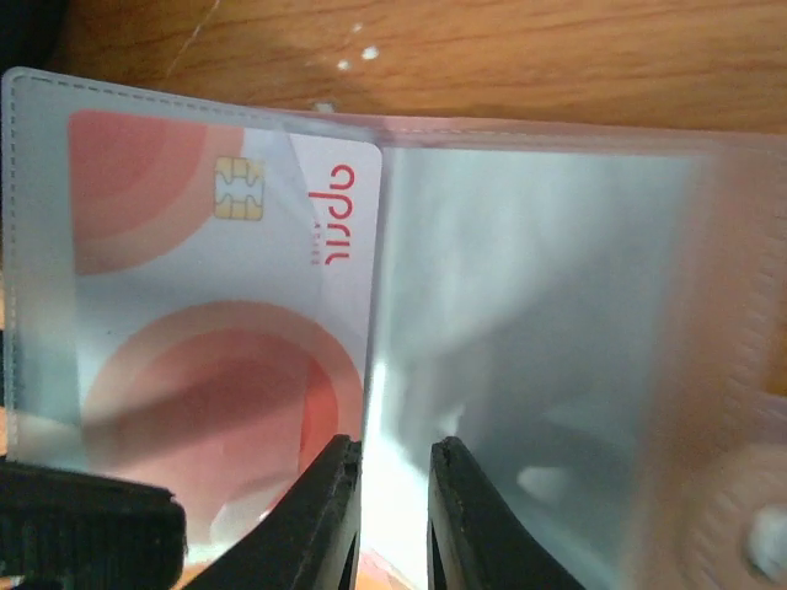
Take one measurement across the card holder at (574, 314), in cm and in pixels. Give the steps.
Physical size: about 9.8 cm
Edge pixels: (372, 546), (410, 118)
Size in pixels = sqrt((410 - 372)^2 + (546 - 118)^2) = 430 px
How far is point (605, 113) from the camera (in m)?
0.086
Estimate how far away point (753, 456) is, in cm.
8.2
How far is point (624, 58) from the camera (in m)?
0.084
